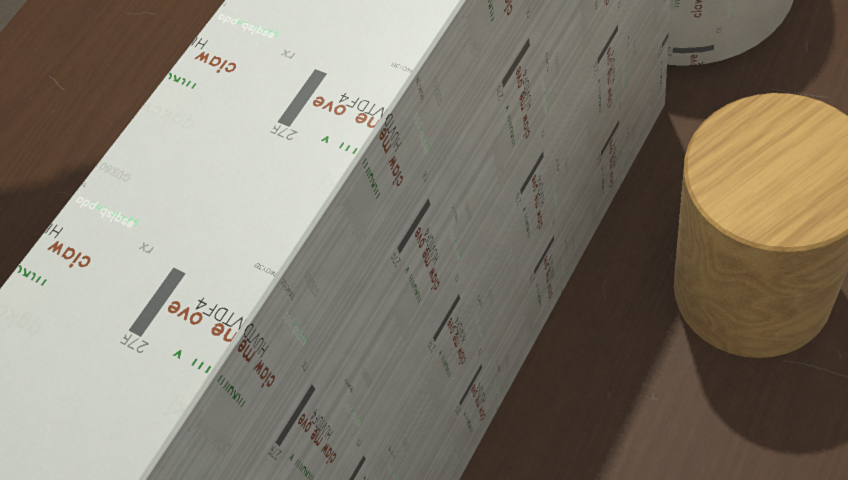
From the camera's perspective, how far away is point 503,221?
0.294 m

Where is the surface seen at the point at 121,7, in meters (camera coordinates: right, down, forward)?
(-0.144, -0.111, 0.495)

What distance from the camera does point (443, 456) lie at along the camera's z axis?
33.0 centimetres

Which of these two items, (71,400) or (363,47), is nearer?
(71,400)

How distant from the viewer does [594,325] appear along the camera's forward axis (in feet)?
1.236

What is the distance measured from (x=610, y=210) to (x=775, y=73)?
0.295 feet

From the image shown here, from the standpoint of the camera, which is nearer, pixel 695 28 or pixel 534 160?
pixel 534 160

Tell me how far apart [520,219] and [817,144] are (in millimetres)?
90

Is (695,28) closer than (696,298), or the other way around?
(696,298)

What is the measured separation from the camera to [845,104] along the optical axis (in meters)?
0.403

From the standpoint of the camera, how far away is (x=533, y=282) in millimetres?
345

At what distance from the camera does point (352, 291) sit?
8.78 inches

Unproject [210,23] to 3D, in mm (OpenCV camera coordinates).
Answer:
(-46, -47, 226)

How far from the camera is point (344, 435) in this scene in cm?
25.0

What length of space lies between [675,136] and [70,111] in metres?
0.265

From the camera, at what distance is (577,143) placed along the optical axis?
32.9cm

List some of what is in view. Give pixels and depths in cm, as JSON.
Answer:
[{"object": "cylinder", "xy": [763, 224], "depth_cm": 29.7}]

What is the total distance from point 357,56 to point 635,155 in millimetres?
213
